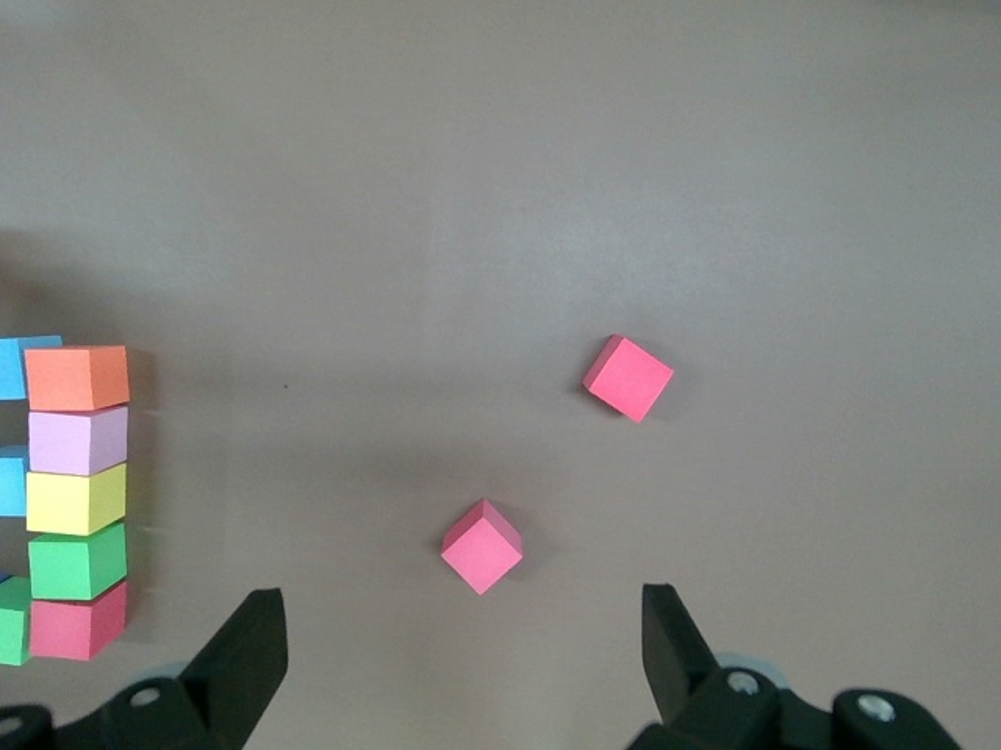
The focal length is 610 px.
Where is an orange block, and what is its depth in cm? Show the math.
Position in the image: (74, 378)
Endpoints: (75, 348), (79, 410)
Size in pixels = √((79 − 75)² + (410 − 348)²) = 62 px
Actual size ≈ 6.1 cm
Depth = focal length × actual size / size in pixels = 610 × 6.1 / 62 = 60.0 cm
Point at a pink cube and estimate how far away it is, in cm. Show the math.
Position in the image: (68, 628)
Endpoints: (75, 601), (87, 659)
Size in pixels = √((87 − 75)² + (659 − 601)²) = 59 px
Actual size ≈ 6.3 cm
Depth = focal length × actual size / size in pixels = 610 × 6.3 / 59 = 65.1 cm
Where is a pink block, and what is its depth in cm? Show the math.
Position in the image: (480, 546)
Endpoints: (457, 572), (507, 522)
Size in pixels = √((507 − 457)² + (572 − 522)²) = 71 px
Actual size ≈ 7.0 cm
Depth = focal length × actual size / size in pixels = 610 × 7.0 / 71 = 60.1 cm
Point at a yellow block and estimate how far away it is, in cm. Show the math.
Position in the image: (68, 503)
Endpoints: (76, 477), (76, 535)
Size in pixels = 535 − 477 = 58 px
Actual size ≈ 5.9 cm
Depth = focal length × actual size / size in pixels = 610 × 5.9 / 58 = 62.1 cm
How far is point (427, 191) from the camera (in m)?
0.621
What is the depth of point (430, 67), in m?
0.607
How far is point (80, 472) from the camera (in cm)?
59.1
